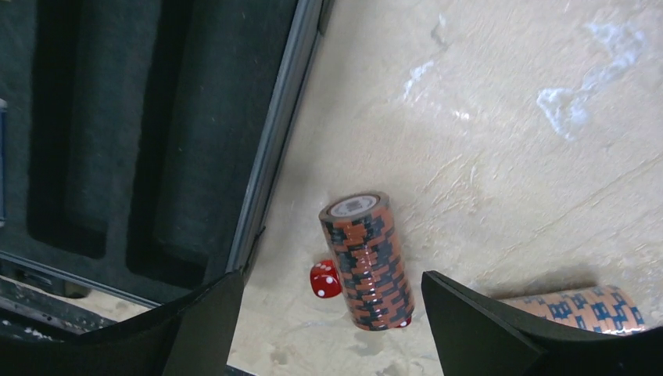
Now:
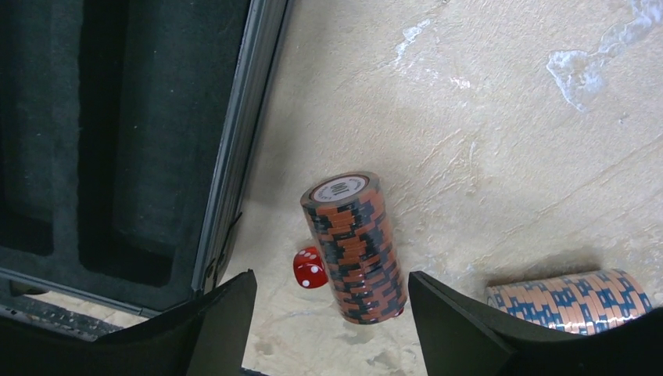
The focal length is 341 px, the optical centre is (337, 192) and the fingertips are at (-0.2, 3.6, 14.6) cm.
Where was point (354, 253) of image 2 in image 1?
[366, 263]
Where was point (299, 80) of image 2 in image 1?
[319, 111]
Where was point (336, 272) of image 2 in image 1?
[349, 281]
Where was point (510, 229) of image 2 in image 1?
[509, 247]
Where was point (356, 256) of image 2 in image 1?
[367, 266]
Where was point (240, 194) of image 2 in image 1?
[265, 209]
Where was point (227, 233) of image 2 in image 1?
[253, 244]
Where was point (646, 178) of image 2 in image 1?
[634, 201]
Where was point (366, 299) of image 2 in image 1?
[376, 306]
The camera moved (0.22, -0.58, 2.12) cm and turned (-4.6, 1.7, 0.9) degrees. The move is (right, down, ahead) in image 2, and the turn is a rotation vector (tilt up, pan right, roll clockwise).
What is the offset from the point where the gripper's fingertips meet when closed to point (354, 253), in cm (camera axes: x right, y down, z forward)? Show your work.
Same point in image 1: (366, 263)
Lens distortion: small
Corrected for the turn = (366, 263) rotated by (4.6, -1.7, -0.9) degrees = (356, 234)
Disparity in y = 234 - 253 = -19 px
Pixels from centre = 234 - 192 = 42 px
Depth = (focal length * move down - pixels from centre * move ahead) / disparity = (341 * (-0.58) - 42 * 2.12) / (-19) = (-197.78 - 89.04) / (-19) = -286.82 / (-19) = 15.1 cm
Right of the camera = (x - centre x) * depth / focal length = (354 - 337) * 15.1 / 341 = 0.8 cm
Down from the camera = (y - centre y) * depth / focal length = (253 - 192) * 15.1 / 341 = 2.7 cm
From the fingertips = (right, down, depth) - fingertips = (0.8, 2.7, 15.1) - (-0.2, 3.6, 14.6) = (1.0, -0.9, 0.5) cm
If I closed now, would that point be between the fingertips? maybe
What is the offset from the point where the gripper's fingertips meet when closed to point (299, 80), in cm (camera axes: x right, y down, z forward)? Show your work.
Same point in image 1: (319, 111)
Lens distortion: small
Corrected for the turn = (319, 111) rotated by (4.6, -1.7, -0.9) degrees = (307, 82)
Disparity in x = 307 - 299 = 8 px, too small to triangulate
Estimated depth ~ 16.7 cm
Right of the camera = (x - centre x) * depth / focal length = (299 - 337) * 16.7 / 341 = -1.9 cm
Down from the camera = (y - centre y) * depth / focal length = (80 - 192) * 16.7 / 341 = -5.5 cm
From the fingertips = (right, down, depth) - fingertips = (-1.9, -5.5, 16.7) - (-0.2, 3.6, 14.6) = (-1.7, -9.1, 2.1) cm
If I closed now, would that point be between the fingertips? no
